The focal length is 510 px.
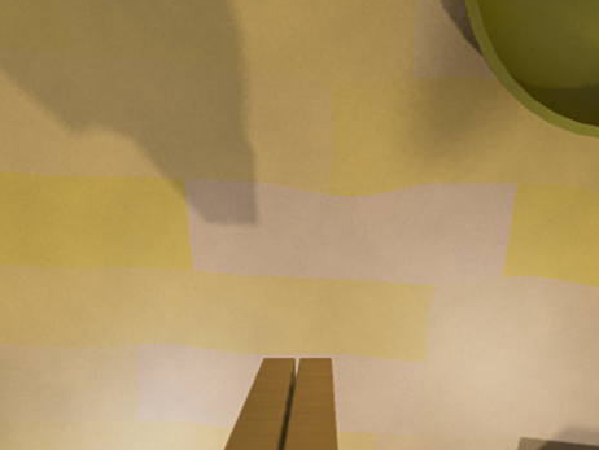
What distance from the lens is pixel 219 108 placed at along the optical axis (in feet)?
0.566

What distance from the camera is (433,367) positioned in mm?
185

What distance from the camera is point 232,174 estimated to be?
0.177 meters

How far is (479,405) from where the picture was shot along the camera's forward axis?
187 millimetres

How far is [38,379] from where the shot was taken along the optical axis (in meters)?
0.202

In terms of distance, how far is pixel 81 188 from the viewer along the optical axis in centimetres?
18.3

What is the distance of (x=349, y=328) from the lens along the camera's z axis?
0.606 ft

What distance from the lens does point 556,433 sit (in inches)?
7.33

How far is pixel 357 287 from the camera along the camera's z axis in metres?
0.181
